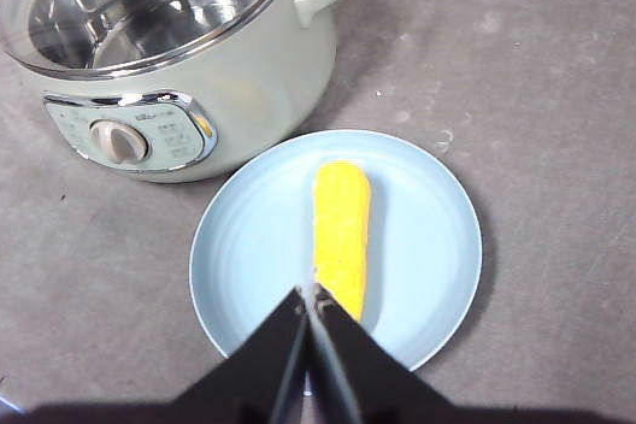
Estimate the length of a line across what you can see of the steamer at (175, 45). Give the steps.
Physical size: about 24.2 cm
Edges: (1, 45), (335, 45)
Size in pixels = 335 - 1 = 334 px
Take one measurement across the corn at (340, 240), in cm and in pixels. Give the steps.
Physical size: about 3.7 cm
Edges: (313, 240), (367, 240)
Size in pixels = 367 - 313 = 54 px
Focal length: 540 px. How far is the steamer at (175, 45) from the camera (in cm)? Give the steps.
Depth = focal length * physical size / size in pixels = 540 * 24.2 / 334 = 39.1 cm
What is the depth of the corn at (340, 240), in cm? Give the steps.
Depth = focal length * physical size / size in pixels = 540 * 3.7 / 54 = 37.0 cm
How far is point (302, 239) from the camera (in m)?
0.400
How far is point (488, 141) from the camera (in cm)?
41.8
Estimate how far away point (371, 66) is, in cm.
48.7
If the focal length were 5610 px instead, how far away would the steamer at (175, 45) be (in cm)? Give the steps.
Depth = focal length * physical size / size in pixels = 5610 * 24.2 / 334 = 406.5 cm
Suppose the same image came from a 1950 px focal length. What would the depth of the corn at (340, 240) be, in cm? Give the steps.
Depth = focal length * physical size / size in pixels = 1950 * 3.7 / 54 = 133.6 cm
